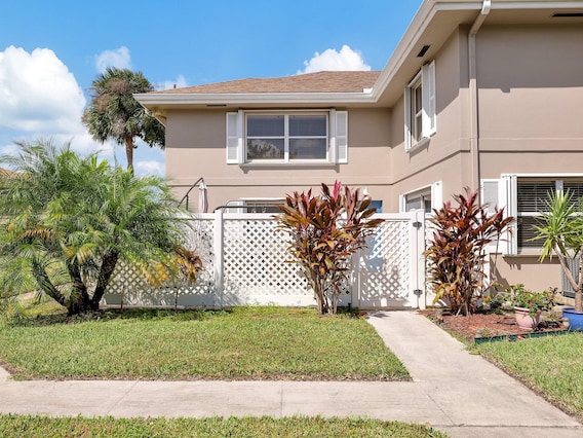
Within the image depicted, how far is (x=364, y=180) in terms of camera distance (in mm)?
11536

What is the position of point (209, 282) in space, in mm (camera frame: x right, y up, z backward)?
(-1540, -1189, -7283)

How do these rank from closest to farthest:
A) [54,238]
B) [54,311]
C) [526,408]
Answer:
1. [526,408]
2. [54,238]
3. [54,311]

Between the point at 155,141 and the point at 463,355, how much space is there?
20.1 meters

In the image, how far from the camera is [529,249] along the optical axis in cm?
746

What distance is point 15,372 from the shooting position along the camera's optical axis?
13.1 feet

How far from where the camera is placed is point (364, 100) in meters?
11.2

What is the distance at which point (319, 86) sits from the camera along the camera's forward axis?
11.9 m

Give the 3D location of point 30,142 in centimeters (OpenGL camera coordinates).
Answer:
(-414, 121, -603)

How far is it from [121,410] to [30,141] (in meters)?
4.86

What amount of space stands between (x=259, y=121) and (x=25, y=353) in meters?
8.78

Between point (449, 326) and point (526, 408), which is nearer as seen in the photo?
point (526, 408)

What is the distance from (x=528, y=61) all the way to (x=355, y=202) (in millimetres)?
4582

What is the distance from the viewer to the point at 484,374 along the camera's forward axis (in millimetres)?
4189

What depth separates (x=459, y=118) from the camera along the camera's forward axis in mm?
7457

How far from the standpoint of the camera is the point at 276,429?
2.88 m

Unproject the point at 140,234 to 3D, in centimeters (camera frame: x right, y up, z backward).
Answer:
(-246, -26, -624)

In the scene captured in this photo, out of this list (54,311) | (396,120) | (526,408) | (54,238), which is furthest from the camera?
(396,120)

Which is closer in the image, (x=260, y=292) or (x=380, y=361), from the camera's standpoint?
(x=380, y=361)

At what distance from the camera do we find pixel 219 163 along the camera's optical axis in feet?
37.7

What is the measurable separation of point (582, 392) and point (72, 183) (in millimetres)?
6926

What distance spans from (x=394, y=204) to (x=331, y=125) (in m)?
2.94

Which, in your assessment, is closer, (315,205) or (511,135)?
(315,205)
